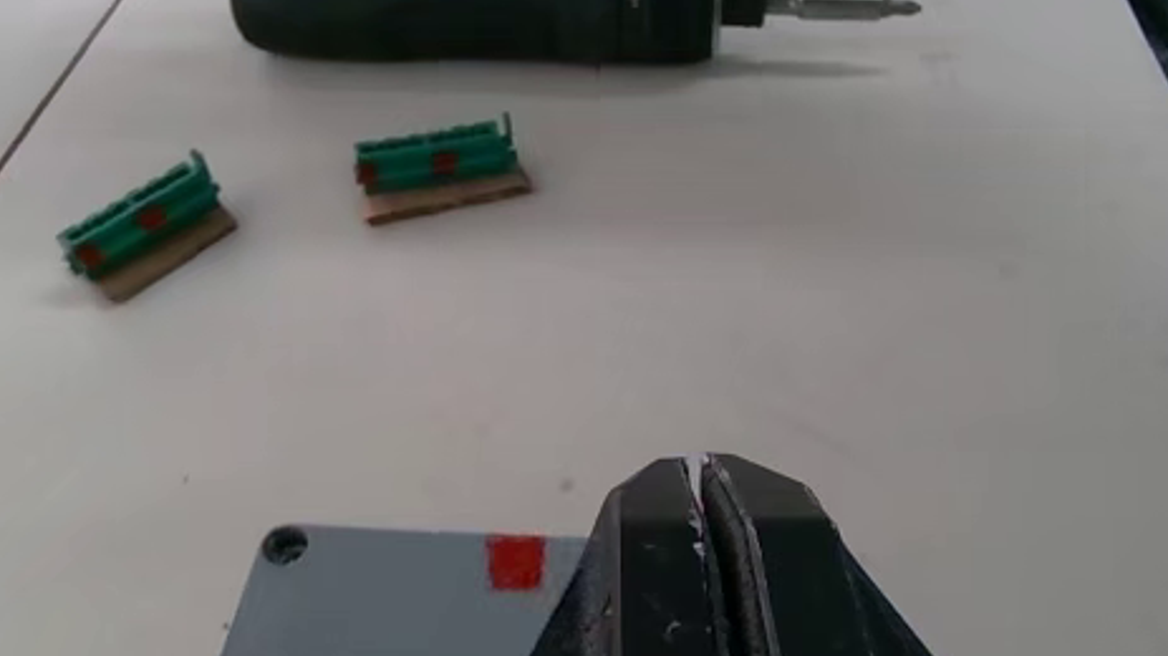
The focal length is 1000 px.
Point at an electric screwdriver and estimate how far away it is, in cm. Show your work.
Position in the image: (609, 1)
Opposite edges: (233, 3), (916, 3)
Span in the image = 916 - 233 = 683 px
Real span: about 23.3 cm
Depth = focal length * real span / span in the image = 1000 * 23.3 / 683 = 34.1 cm
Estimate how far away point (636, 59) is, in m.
0.34
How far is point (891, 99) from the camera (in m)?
0.33
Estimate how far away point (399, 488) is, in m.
0.24
